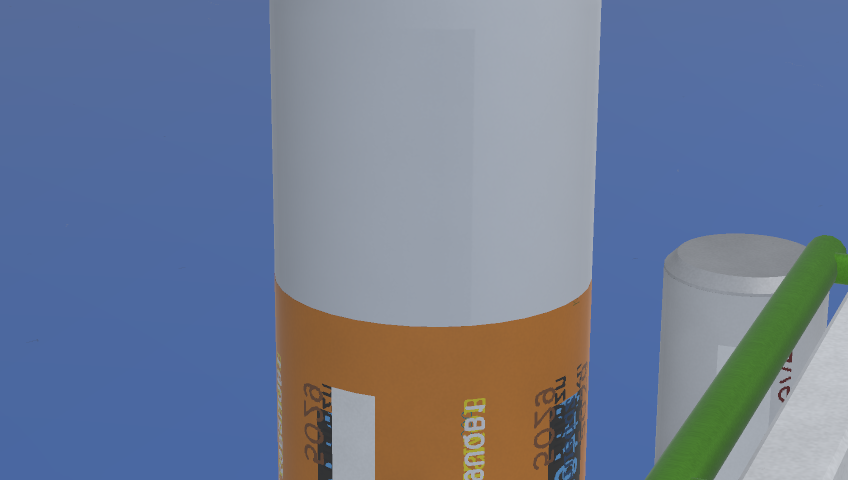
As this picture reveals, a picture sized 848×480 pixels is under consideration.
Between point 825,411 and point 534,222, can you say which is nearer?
point 825,411

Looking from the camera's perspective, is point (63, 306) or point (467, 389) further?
point (63, 306)

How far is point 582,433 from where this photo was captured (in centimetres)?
52.2

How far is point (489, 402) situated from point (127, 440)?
0.335 meters

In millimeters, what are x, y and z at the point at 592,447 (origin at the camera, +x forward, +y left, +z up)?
(786, -71, -87)

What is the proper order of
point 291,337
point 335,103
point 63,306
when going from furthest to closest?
1. point 63,306
2. point 291,337
3. point 335,103

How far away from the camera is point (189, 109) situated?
133.8 cm

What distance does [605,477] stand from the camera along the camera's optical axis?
75.8 centimetres

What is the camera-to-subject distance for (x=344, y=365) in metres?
0.491

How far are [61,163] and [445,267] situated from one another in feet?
2.509

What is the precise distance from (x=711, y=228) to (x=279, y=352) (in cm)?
59.7

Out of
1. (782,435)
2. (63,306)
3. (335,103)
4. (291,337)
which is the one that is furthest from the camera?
(63,306)

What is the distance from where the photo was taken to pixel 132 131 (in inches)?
50.34

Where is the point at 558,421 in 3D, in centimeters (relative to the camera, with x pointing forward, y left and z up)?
(50.6, -3.6, -4.9)

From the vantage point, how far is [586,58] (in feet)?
1.585

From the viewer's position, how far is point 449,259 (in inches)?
18.72

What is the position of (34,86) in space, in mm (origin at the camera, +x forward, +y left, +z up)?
(1403, 291, 115)

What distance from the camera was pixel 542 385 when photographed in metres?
0.497

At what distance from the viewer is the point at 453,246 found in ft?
1.557

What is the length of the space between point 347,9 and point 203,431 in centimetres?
37.1

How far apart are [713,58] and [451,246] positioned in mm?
1069

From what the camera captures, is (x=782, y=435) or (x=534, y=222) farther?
(x=534, y=222)

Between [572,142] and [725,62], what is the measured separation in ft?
3.403
